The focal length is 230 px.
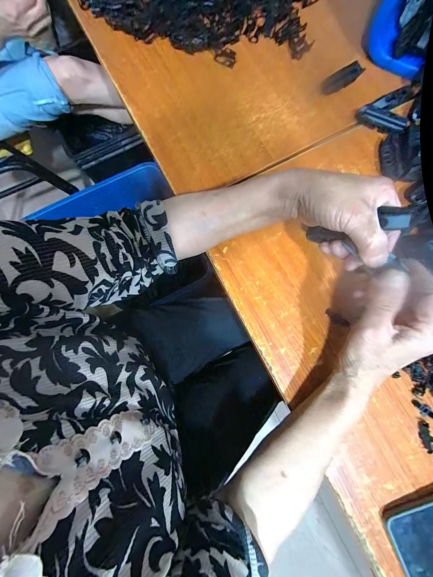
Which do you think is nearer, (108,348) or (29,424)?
(29,424)

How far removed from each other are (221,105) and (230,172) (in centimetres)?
12.6

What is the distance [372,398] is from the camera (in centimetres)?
29.9

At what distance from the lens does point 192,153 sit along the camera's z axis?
36.1 centimetres

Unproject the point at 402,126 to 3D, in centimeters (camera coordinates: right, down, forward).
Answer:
(28.3, -24.7, 35.2)

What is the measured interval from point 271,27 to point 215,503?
28.66 inches

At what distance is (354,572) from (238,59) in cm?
151.1

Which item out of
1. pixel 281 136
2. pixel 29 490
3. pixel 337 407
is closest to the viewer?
pixel 29 490

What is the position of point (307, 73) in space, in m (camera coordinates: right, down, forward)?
(0.154, -0.361, 0.388)

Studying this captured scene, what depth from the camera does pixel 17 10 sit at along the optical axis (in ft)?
1.386

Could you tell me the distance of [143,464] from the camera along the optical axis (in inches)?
8.63

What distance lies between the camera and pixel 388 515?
27.1 cm

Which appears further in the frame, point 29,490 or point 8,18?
point 8,18

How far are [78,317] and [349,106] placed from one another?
1.661ft

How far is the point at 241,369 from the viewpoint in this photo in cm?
40.1

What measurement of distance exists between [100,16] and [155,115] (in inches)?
9.11

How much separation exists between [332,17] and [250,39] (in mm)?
158

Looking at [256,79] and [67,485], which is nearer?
[67,485]

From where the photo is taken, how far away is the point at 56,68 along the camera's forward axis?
529 millimetres

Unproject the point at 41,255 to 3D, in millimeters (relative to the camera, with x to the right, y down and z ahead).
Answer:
(-150, -28, 198)

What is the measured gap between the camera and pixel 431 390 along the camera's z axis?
294 millimetres

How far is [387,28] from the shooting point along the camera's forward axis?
35.1cm

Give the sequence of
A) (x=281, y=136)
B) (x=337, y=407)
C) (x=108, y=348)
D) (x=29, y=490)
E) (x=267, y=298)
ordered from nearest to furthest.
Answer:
(x=29, y=490) < (x=337, y=407) < (x=108, y=348) < (x=267, y=298) < (x=281, y=136)
